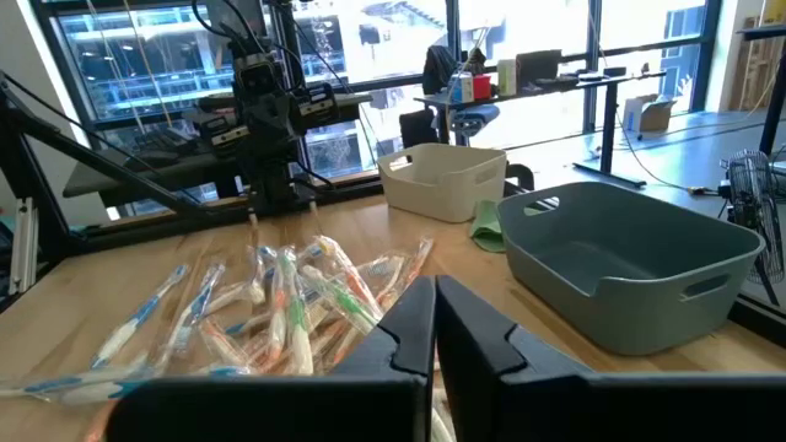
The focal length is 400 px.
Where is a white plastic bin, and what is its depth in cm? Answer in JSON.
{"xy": [451, 177], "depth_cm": 56.4}
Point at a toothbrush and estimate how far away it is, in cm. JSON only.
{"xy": [124, 332], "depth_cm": 41.6}
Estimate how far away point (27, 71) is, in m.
2.575
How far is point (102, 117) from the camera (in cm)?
323.6
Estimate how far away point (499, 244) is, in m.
0.512
